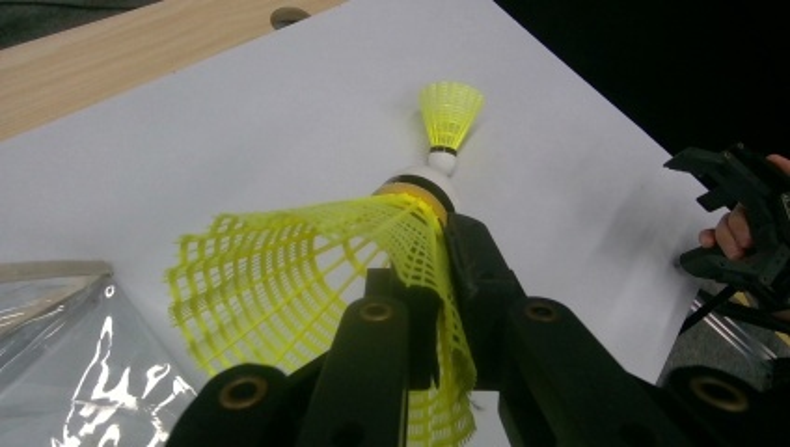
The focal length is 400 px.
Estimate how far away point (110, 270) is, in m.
0.274
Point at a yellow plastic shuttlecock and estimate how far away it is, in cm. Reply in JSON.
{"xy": [451, 99], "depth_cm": 36.8}
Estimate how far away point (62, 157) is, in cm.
29.6
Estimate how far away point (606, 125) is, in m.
0.491
